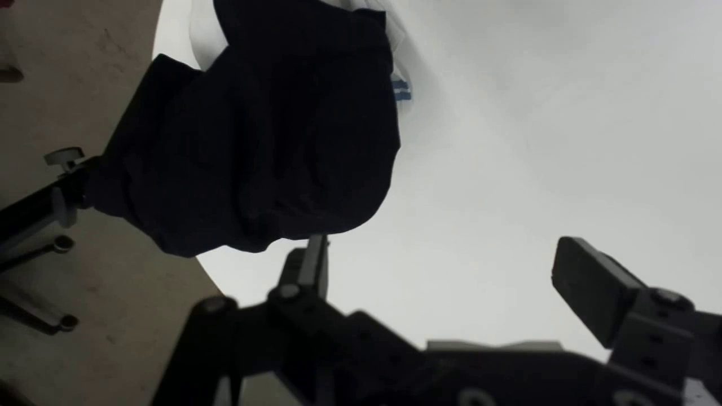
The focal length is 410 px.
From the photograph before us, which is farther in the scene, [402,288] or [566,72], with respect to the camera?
[402,288]

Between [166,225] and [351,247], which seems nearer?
[166,225]

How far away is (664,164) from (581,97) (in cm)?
14.9

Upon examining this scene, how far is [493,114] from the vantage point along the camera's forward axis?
529 mm

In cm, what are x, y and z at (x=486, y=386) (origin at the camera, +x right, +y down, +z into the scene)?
(2.4, 3.5, 7.9)

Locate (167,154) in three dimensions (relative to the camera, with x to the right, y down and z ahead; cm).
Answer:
(-13.7, -3.6, 29.3)

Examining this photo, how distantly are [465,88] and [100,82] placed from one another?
1304 millimetres

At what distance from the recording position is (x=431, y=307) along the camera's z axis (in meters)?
0.675

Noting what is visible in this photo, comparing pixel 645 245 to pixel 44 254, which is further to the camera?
pixel 44 254

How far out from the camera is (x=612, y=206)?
56.9 cm

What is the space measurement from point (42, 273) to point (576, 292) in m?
2.129

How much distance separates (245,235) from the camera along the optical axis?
338 mm

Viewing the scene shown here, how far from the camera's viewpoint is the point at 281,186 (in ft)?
0.981

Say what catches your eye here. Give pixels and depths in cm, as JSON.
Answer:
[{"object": "table", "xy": [536, 170], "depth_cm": 55.6}]

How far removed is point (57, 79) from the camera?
53.35 inches

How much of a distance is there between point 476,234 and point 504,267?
7.3cm

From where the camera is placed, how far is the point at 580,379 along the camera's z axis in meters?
0.088

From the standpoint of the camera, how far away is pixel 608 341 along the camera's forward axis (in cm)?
13.0
